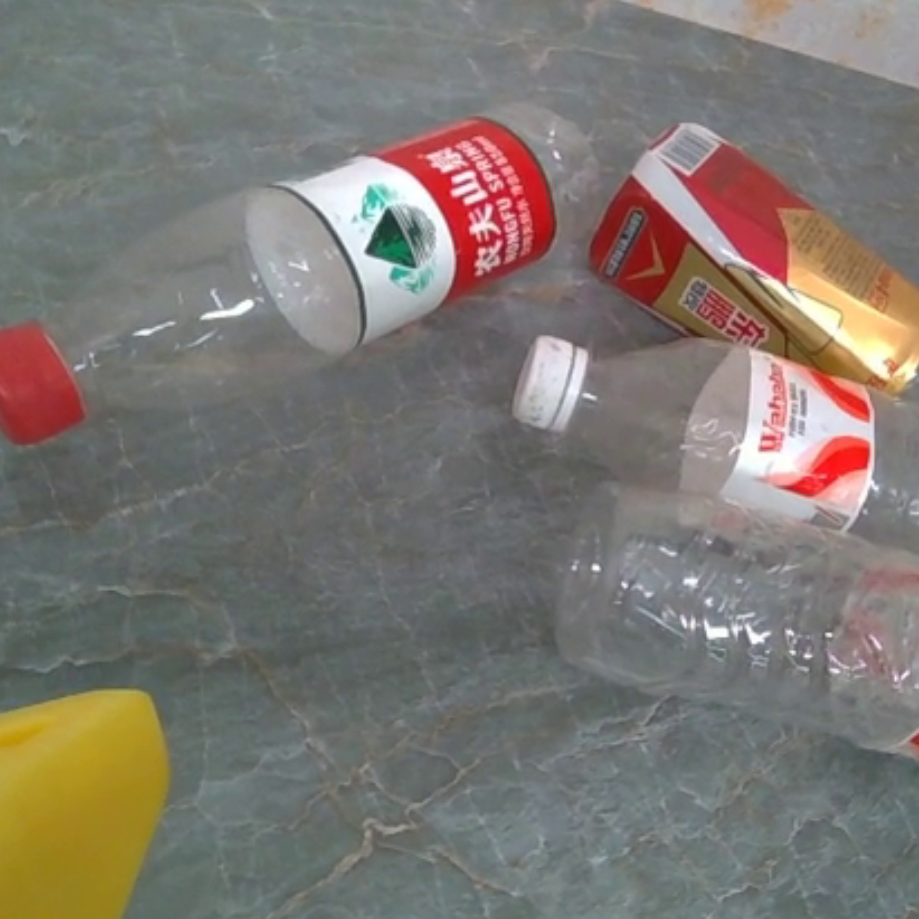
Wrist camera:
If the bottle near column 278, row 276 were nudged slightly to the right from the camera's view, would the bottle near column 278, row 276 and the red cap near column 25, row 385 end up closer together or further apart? Further apart.
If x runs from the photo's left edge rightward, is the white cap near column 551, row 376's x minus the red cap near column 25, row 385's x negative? No.
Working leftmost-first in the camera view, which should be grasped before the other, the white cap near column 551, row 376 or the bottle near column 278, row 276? The bottle.
